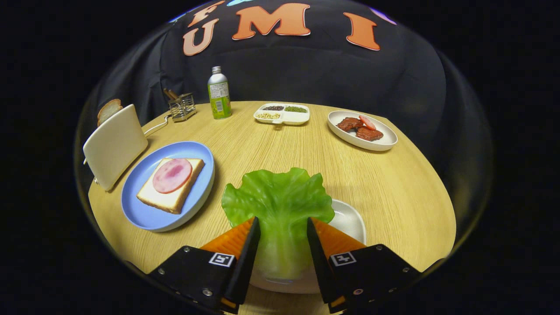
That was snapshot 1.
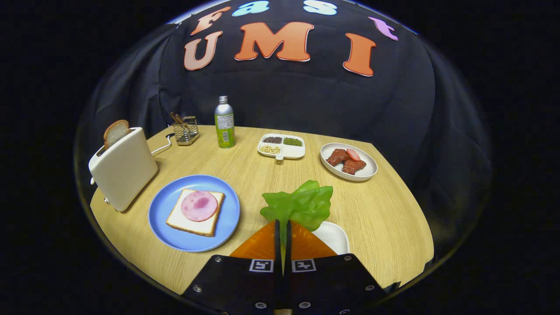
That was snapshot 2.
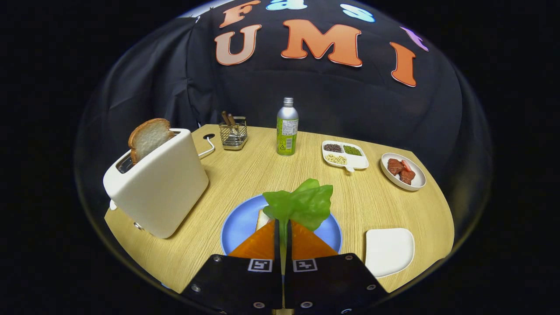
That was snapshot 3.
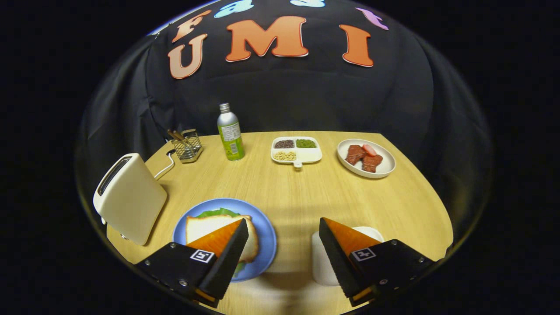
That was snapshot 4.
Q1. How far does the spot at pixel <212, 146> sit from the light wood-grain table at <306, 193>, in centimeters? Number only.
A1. 42.6

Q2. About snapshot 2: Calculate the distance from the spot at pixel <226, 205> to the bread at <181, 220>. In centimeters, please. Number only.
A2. 10.4

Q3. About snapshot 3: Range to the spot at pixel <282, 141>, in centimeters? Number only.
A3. 42.7

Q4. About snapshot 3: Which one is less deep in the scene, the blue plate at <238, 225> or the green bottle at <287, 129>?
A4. blue plate

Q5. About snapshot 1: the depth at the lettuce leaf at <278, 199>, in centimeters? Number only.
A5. 16.1

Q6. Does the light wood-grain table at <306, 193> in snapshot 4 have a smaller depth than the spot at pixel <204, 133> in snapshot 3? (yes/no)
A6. Yes

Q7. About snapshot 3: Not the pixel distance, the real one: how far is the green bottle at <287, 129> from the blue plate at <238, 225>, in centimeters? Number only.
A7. 30.7

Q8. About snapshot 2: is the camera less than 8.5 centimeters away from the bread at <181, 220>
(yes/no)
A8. No

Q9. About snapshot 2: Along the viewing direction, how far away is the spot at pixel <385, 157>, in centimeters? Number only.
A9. 73.6

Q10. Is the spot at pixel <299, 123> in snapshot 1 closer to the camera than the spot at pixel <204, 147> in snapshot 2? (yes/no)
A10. Yes

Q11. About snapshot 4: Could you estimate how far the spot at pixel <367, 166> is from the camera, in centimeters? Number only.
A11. 38.3

